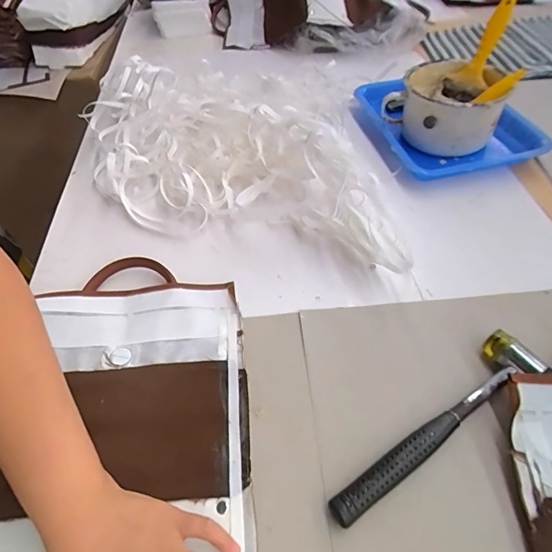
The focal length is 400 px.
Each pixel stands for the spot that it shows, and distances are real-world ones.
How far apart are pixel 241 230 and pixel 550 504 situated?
16.49 inches

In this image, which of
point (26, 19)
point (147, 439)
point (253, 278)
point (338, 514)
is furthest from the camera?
point (26, 19)

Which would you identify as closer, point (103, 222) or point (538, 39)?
point (103, 222)

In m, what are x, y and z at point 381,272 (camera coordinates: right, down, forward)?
(0.124, -0.005, 0.466)

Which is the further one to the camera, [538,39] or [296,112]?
[538,39]

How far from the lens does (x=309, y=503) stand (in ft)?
1.032

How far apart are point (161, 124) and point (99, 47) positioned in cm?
64.8

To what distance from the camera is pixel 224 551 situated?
0.288 metres

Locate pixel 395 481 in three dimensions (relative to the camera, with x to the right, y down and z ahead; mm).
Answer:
(94, 162, 312)

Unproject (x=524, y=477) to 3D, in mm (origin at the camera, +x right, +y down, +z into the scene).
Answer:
(192, 156, 306)

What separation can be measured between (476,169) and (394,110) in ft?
0.646

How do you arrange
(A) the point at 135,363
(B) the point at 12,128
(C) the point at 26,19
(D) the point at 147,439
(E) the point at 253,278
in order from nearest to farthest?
(D) the point at 147,439 → (A) the point at 135,363 → (E) the point at 253,278 → (C) the point at 26,19 → (B) the point at 12,128

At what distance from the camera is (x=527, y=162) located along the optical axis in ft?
1.770

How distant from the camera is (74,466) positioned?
26.6cm

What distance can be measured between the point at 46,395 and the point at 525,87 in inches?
33.07

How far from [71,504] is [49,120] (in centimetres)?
102.3

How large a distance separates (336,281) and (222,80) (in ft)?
1.362

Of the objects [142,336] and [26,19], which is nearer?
[142,336]

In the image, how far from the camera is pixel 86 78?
3.141ft

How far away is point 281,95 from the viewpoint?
1.984ft

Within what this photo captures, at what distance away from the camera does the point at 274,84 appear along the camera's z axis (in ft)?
2.074

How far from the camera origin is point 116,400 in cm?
37.1

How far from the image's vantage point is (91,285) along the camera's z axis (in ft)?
1.482
